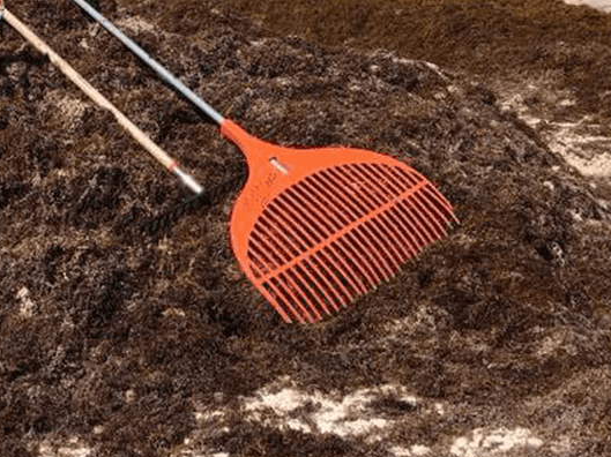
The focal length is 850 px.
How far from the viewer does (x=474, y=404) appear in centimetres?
398

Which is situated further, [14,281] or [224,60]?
[224,60]

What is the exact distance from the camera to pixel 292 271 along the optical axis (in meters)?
4.56

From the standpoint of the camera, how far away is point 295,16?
39.8 ft

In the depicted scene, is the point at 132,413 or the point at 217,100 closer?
the point at 132,413

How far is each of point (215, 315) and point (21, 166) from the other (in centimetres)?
137

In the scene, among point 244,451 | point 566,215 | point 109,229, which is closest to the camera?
point 244,451

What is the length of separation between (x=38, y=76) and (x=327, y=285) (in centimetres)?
227

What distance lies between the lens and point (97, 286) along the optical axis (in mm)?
4230

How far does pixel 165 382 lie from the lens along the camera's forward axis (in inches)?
157

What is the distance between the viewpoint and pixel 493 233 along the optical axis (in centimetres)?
491

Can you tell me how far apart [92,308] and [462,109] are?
3271 mm

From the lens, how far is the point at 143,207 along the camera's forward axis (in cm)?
460

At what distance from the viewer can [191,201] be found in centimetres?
476

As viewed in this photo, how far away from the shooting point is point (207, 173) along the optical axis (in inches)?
195

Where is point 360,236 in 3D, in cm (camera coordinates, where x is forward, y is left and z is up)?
(478, -30, -4)

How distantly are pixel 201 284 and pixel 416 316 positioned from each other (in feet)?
3.71

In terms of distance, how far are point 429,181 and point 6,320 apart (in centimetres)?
259

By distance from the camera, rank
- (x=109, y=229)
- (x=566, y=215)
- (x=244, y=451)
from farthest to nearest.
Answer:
1. (x=566, y=215)
2. (x=109, y=229)
3. (x=244, y=451)

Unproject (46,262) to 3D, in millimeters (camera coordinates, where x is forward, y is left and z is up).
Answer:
(4245, 1332, -177)

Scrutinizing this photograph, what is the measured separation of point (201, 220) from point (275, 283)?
582 millimetres

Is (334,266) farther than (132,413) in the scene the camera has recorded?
Yes

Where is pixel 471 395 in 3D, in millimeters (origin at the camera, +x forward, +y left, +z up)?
(4030, -751, -764)
